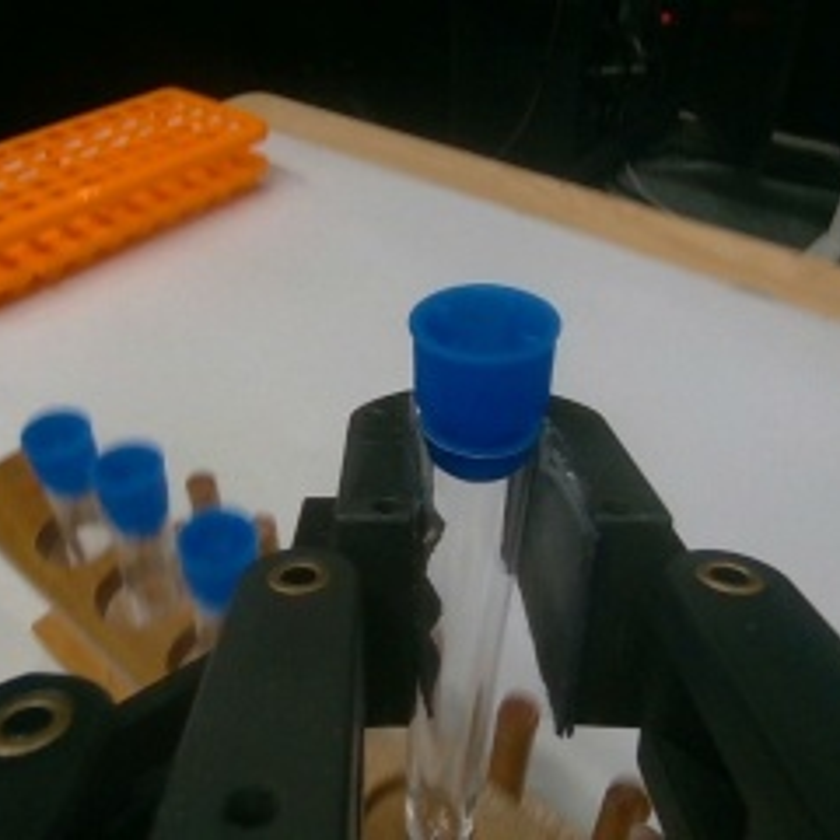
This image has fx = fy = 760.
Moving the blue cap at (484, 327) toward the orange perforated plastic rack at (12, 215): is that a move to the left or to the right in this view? left
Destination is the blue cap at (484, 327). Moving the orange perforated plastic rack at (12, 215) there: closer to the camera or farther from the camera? closer
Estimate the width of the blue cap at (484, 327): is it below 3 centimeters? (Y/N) Y
